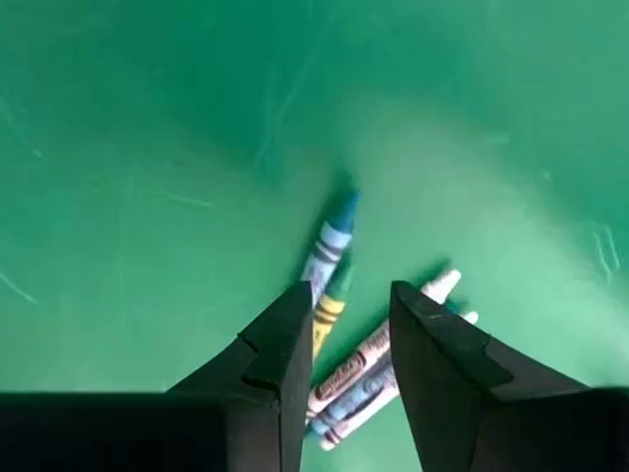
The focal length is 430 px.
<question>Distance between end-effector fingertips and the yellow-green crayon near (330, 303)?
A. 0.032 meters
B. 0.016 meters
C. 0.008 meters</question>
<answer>A</answer>
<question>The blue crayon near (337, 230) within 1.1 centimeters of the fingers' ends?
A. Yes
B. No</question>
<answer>B</answer>
